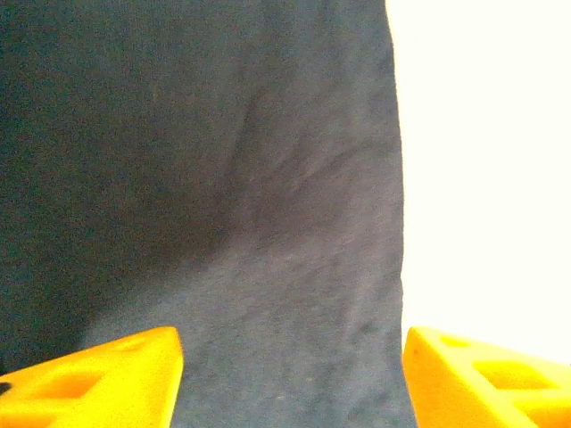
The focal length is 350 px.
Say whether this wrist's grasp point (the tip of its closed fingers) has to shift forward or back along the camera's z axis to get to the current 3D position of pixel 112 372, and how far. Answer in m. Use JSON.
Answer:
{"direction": "back", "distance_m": 0.025}

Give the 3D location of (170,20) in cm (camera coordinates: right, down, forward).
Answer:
(-3.6, -6.1, 11.0)

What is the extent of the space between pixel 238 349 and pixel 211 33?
0.383 feet

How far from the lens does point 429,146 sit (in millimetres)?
186

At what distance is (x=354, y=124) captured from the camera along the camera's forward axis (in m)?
0.156

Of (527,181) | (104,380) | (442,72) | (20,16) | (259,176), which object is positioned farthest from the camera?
(527,181)

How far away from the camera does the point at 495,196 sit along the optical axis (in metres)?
0.230

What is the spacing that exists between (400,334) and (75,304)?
0.160 meters

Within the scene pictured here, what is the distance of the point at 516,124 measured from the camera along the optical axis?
0.760 ft

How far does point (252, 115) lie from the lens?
12.9cm

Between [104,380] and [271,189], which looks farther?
[271,189]

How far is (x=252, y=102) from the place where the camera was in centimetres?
12.8

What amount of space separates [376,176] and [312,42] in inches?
2.61

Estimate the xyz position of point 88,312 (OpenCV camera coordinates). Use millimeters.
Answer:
(-61, 31, 108)

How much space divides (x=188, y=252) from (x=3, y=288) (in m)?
0.052

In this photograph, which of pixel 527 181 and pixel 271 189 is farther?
pixel 527 181

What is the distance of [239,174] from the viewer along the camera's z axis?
129mm

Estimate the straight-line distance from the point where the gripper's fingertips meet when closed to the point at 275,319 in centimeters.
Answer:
5.5

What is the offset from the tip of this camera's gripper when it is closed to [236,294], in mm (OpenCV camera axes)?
(-21, -3, 42)

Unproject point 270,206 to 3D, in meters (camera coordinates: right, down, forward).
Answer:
(-0.006, -0.003, 0.138)

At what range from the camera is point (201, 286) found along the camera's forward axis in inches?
5.01

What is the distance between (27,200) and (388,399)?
0.197 meters

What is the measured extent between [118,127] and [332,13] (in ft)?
0.316

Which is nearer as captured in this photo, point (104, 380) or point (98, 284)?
point (104, 380)

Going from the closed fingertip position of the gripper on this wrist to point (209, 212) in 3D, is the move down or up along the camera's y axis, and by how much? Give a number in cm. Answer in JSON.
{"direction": "up", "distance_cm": 3.5}

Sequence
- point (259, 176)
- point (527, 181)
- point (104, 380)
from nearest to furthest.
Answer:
point (104, 380) → point (259, 176) → point (527, 181)

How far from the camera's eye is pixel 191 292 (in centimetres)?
12.6
